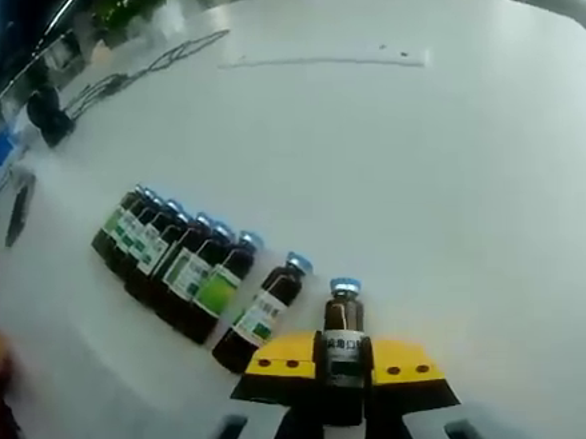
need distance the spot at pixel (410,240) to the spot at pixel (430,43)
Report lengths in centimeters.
30.2
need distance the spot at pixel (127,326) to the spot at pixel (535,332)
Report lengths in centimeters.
24.4
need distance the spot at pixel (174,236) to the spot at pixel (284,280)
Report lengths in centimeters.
8.3
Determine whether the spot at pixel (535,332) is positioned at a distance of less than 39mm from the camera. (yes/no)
no
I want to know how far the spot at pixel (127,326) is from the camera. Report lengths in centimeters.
16.2
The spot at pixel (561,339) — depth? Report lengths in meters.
0.084
